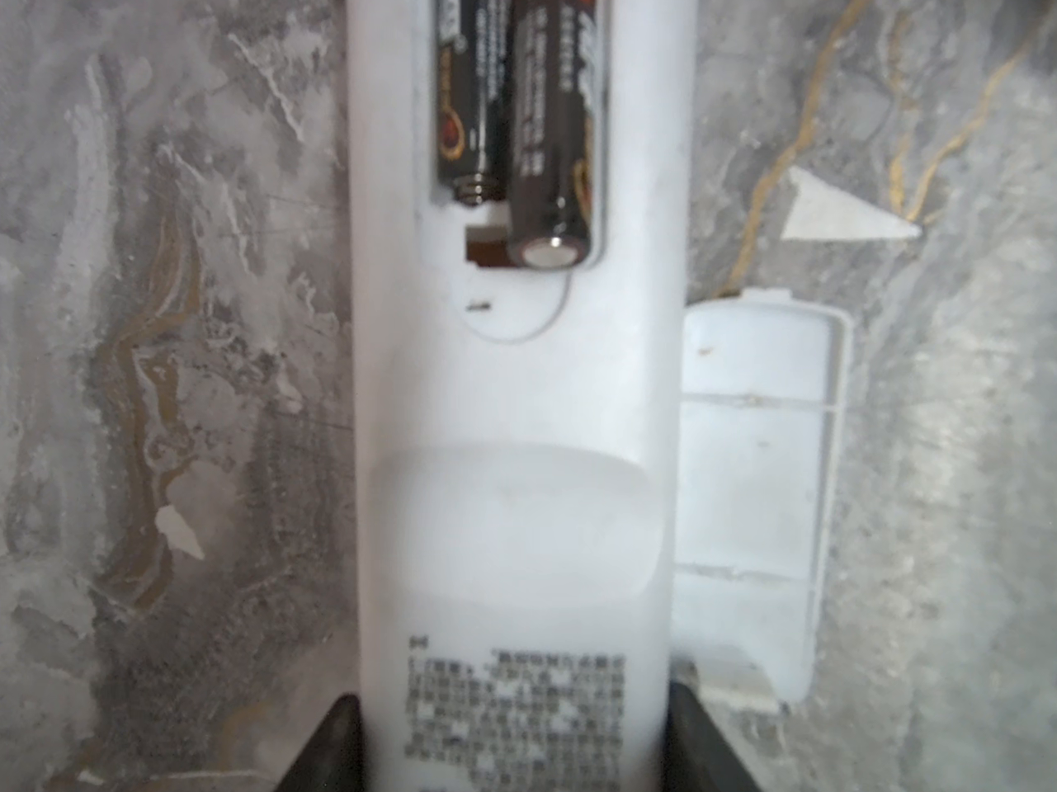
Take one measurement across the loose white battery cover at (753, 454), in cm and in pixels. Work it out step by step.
Real size: about 6.2 cm
Edges: (724, 700), (773, 289)
Size in the image = sqrt((773 - 724)^2 + (700 - 289)^2) = 414 px
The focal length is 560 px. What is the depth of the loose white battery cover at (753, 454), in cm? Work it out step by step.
Distance = focal length * real size / size in the image = 560 * 6.2 / 414 = 8.4 cm
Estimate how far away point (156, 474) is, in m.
0.114
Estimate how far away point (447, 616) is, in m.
0.080
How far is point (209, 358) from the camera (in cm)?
10.9
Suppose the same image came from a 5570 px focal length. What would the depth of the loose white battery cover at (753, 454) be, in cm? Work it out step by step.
Distance = focal length * real size / size in the image = 5570 * 6.2 / 414 = 83.4 cm
